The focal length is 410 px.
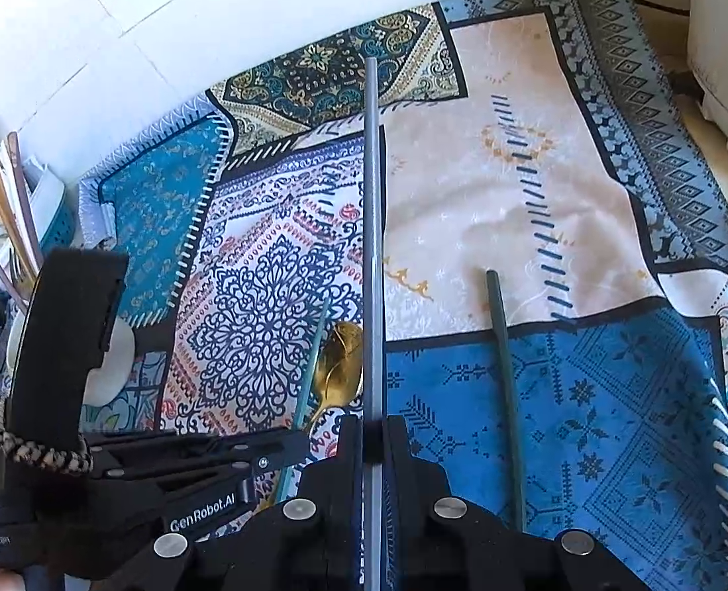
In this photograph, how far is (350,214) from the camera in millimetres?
295

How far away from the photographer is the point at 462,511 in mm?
73

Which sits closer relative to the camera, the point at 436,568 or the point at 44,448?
the point at 436,568

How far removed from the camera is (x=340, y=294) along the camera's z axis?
25.6 centimetres

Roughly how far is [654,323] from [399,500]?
0.17m

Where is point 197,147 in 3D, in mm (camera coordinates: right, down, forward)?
(-196, -178, 435)

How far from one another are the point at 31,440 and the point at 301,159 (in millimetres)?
309

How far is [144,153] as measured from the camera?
0.44 meters

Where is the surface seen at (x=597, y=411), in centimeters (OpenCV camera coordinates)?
(11.6, 5.6, 17.3)

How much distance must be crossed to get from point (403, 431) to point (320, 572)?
0.168ft

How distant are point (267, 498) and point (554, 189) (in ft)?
0.86

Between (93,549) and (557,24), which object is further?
(557,24)

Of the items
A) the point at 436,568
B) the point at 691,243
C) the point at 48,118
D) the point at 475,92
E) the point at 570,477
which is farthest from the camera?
the point at 48,118

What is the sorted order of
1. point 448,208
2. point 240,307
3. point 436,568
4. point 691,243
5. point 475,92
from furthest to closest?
point 475,92 → point 240,307 → point 448,208 → point 691,243 → point 436,568

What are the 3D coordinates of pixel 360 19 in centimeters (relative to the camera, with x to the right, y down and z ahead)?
(-0.4, -26.0, 32.1)

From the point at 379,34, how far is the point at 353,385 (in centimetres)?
30.7

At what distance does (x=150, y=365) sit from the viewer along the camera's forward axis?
0.973 ft

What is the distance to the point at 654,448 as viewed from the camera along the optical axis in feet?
0.50

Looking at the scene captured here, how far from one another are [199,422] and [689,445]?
0.29m

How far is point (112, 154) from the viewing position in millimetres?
421

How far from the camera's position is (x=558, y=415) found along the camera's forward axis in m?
0.18

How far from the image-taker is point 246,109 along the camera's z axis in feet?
1.31

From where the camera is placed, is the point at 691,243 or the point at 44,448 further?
the point at 691,243
